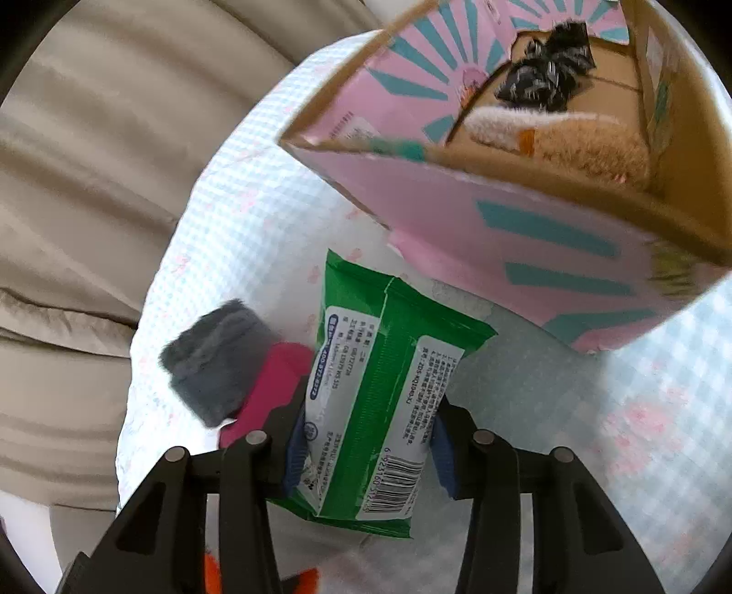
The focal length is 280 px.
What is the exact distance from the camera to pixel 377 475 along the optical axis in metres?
0.09

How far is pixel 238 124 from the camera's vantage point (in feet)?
1.66

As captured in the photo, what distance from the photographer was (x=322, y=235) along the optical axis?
0.25 metres

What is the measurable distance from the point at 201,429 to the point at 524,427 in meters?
0.34

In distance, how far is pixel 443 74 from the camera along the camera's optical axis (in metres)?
0.15

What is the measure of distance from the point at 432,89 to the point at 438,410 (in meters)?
0.21

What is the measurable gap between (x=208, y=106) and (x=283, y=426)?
0.68 metres

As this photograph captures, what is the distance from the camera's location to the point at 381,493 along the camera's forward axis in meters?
0.09

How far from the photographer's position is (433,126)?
0.567 feet

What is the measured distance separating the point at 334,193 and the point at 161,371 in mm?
408

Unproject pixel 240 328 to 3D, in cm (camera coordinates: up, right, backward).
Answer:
(-1.3, -8.9, -18.3)

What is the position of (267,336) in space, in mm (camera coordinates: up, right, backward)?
(-19, -71, -192)

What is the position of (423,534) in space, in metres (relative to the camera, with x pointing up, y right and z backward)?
(-0.134, 0.034, -0.126)

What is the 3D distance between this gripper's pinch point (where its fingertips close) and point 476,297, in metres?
0.08

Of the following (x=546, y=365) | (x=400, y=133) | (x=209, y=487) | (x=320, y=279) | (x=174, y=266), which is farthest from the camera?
(x=174, y=266)

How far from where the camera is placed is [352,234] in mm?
232

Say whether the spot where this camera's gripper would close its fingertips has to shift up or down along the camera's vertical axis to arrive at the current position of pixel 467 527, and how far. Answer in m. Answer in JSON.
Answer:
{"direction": "down", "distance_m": 0.085}

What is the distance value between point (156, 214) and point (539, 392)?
778mm

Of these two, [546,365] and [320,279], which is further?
[320,279]

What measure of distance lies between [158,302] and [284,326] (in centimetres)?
36.0

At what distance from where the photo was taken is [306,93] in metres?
0.35

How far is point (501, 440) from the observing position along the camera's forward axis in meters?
0.07

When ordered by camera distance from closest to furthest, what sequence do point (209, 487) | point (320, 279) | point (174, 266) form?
point (209, 487) < point (320, 279) < point (174, 266)

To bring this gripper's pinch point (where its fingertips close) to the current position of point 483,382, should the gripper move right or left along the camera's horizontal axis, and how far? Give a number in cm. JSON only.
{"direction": "right", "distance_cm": 6.2}

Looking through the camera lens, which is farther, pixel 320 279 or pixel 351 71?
pixel 320 279

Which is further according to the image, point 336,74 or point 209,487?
point 336,74

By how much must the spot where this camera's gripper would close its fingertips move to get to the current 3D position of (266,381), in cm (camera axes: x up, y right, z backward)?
(-1.0, -6.6, -3.9)
